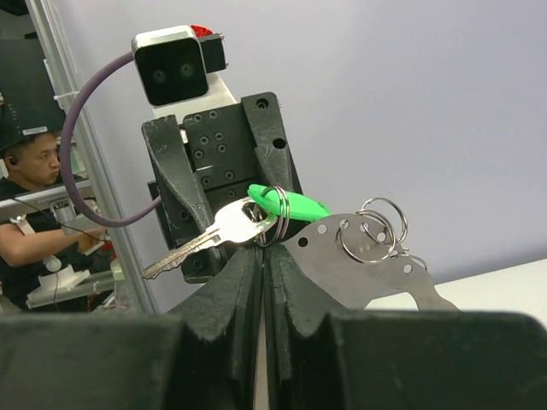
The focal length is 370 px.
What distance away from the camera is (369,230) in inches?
6.38

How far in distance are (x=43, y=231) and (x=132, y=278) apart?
754 mm

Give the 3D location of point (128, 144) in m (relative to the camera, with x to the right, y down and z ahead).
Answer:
(-0.281, -0.117, 0.715)

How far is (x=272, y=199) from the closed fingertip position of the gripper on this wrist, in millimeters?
21

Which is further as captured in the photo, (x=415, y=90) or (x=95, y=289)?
(x=95, y=289)

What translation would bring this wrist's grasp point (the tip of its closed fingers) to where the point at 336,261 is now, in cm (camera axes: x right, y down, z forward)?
(3.1, 0.6, 0.8)

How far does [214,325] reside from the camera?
6.8 centimetres

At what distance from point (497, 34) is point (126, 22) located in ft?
2.185

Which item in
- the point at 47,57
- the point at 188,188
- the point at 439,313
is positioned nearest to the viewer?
the point at 439,313

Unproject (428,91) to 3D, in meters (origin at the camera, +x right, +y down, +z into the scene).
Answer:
(0.286, -0.209, 0.682)

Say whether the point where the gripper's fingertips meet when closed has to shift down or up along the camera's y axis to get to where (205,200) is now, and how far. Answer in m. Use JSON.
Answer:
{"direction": "up", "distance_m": 0.021}

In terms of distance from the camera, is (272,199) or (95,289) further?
(95,289)

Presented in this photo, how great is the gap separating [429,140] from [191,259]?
611 millimetres

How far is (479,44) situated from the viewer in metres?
0.661

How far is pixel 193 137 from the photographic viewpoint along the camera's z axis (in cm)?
23.4

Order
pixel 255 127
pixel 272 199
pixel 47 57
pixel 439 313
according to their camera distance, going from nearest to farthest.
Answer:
pixel 439 313 → pixel 272 199 → pixel 255 127 → pixel 47 57

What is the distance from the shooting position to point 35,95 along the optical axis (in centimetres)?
87.7

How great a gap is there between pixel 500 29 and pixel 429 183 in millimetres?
295

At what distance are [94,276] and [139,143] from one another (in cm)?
86.6

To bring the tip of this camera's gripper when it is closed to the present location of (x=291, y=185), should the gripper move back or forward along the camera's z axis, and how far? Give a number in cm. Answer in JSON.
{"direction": "forward", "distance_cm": 5.1}

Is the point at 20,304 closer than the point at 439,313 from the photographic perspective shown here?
No

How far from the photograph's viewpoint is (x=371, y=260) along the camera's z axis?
0.160 meters

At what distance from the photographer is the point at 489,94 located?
680 millimetres

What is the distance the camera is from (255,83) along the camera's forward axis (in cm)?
68.5

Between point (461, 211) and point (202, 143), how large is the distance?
25.74 inches

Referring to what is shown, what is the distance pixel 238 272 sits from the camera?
108 mm

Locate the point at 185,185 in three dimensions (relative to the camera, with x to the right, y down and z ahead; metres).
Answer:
(-0.048, -0.010, 0.201)
